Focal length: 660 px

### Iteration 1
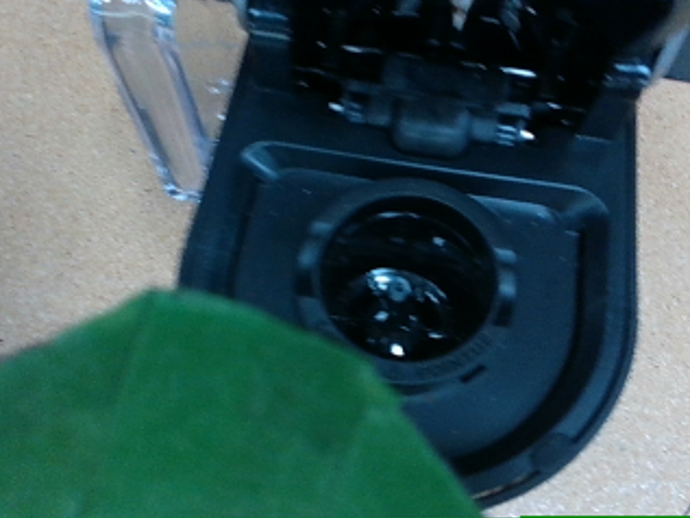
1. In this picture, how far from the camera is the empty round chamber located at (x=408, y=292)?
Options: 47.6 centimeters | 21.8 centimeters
21.8 centimeters
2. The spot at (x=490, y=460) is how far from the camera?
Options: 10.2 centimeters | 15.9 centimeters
15.9 centimeters
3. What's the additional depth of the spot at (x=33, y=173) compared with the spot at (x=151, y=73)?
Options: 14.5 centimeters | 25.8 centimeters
25.8 centimeters
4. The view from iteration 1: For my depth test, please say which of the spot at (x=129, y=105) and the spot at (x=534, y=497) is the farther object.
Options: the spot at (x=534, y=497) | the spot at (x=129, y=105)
the spot at (x=534, y=497)
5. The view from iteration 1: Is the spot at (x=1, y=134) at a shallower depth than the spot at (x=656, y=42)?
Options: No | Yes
No

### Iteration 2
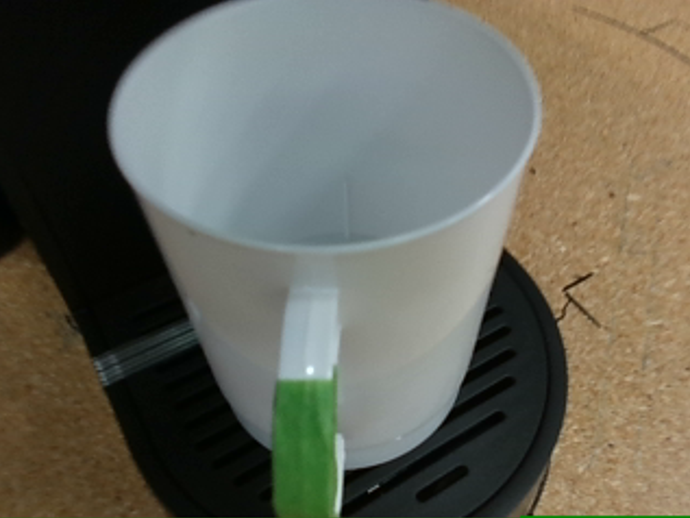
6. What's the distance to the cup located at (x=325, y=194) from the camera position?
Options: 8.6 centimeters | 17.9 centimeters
17.9 centimeters
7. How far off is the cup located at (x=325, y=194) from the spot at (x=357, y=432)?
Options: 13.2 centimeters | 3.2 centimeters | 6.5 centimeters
6.5 centimeters
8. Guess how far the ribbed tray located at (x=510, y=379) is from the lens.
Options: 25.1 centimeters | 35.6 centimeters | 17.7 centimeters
17.7 centimeters
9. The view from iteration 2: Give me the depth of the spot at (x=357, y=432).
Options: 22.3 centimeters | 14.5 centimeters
14.5 centimeters
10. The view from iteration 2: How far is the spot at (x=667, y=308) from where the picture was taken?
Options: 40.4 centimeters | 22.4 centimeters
22.4 centimeters
